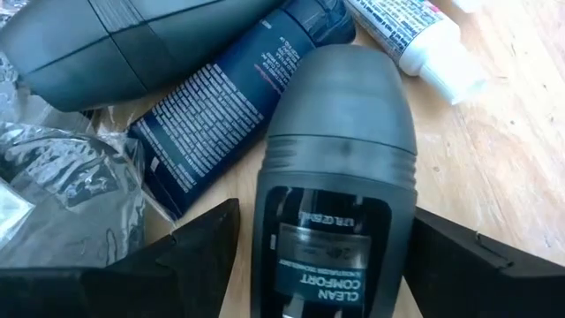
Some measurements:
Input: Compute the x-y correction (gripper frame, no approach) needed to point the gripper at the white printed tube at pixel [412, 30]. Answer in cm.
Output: 3.7 right and 6.4 up
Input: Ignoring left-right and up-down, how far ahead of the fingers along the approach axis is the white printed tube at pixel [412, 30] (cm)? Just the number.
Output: 2.0
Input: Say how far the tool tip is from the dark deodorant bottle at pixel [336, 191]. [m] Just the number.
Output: 0.038
